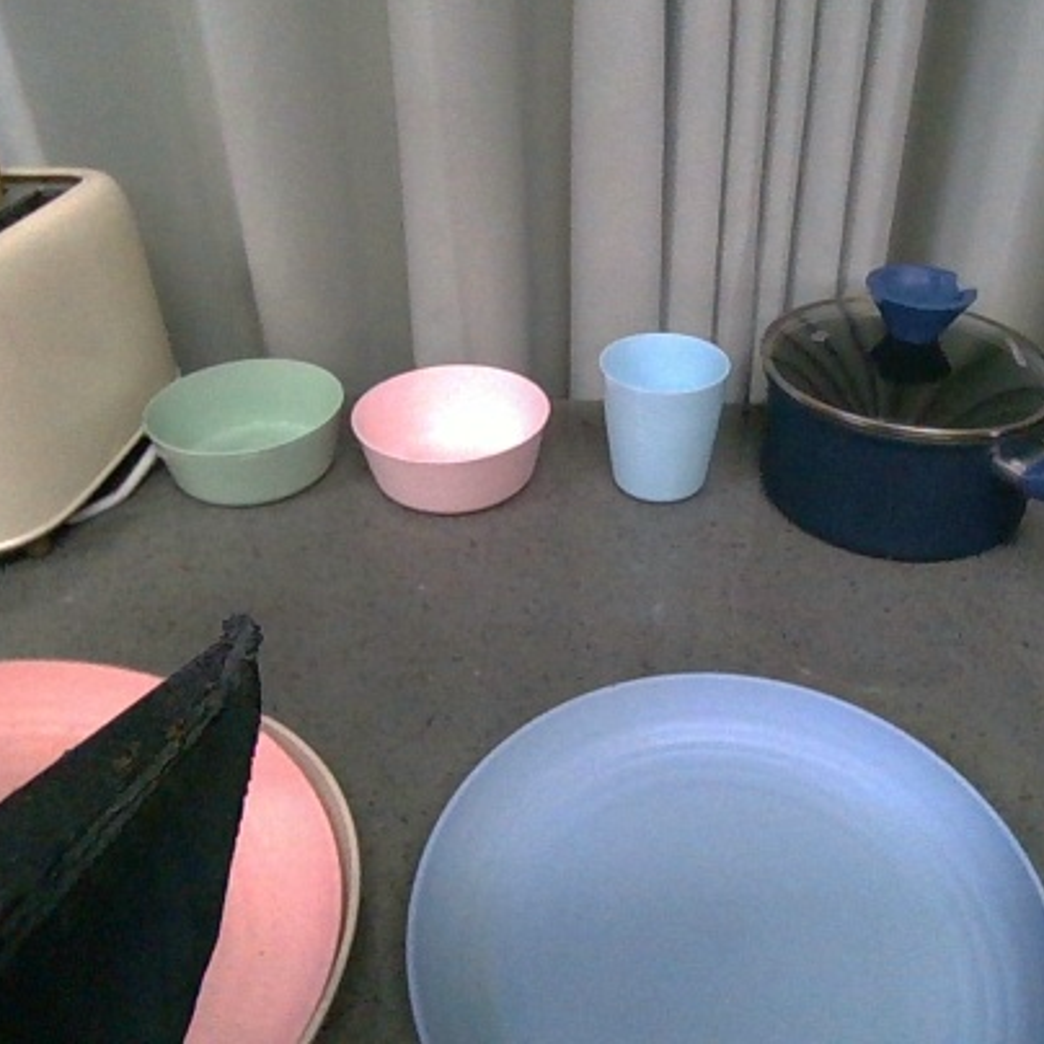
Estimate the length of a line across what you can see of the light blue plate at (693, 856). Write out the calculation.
Actual size ≈ 21.8 cm
Opposite edges: (422, 859), (1027, 859)
Size in the image = 1027 - 422 = 605 px
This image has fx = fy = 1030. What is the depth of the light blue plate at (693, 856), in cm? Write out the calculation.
Depth = focal length * actual size / size in the image = 1030 * 21.8 / 605 = 37.1 cm
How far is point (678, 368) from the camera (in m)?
0.626
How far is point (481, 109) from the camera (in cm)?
61.2
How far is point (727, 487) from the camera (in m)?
0.627
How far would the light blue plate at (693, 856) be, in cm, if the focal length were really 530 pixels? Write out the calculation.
Depth = focal length * actual size / size in the image = 530 * 21.8 / 605 = 19.1 cm
